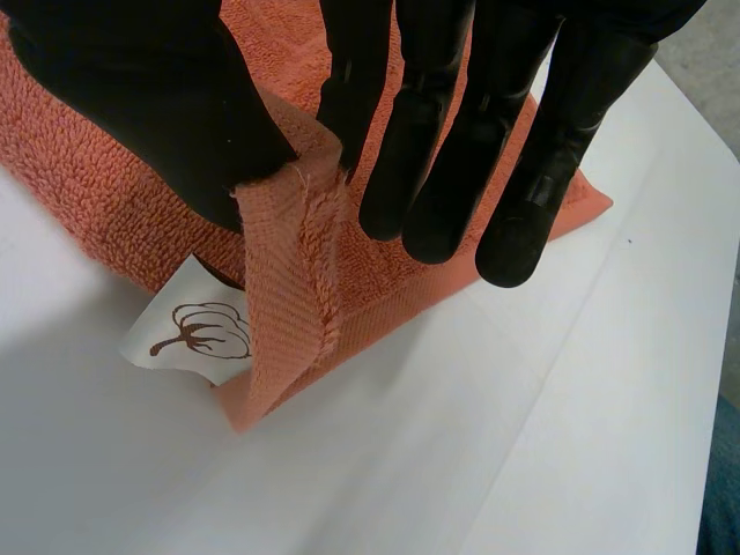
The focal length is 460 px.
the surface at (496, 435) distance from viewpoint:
20.7 centimetres
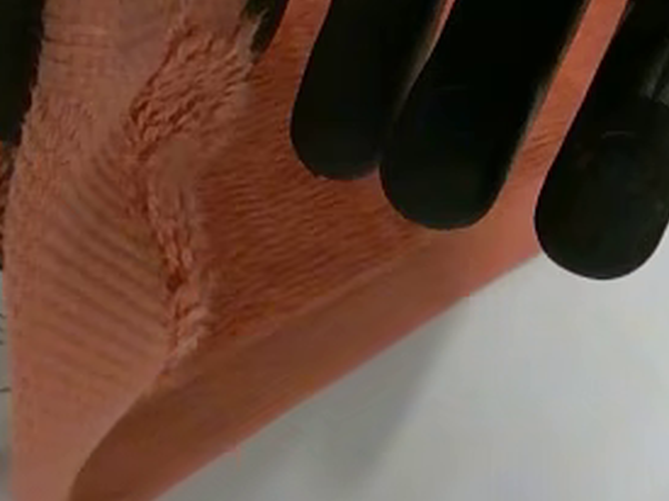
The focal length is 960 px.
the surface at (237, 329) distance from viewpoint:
17.7 centimetres
